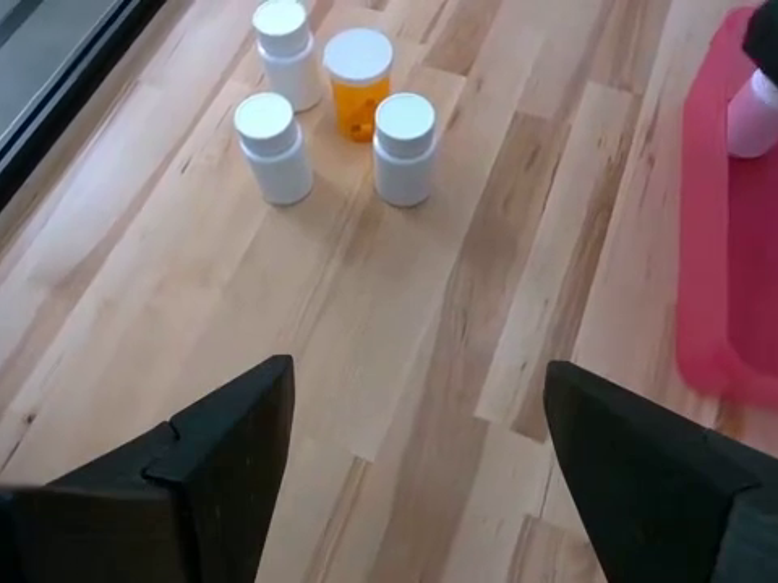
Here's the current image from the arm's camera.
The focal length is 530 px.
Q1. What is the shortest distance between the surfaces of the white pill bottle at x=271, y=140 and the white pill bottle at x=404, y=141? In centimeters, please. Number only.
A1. 4.3

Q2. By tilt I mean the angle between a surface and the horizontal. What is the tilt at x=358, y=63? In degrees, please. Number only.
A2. 2

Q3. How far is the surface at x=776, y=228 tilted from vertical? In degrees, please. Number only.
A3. 90

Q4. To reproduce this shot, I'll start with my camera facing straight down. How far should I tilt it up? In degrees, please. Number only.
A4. 23

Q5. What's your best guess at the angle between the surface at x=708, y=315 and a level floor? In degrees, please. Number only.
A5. 82

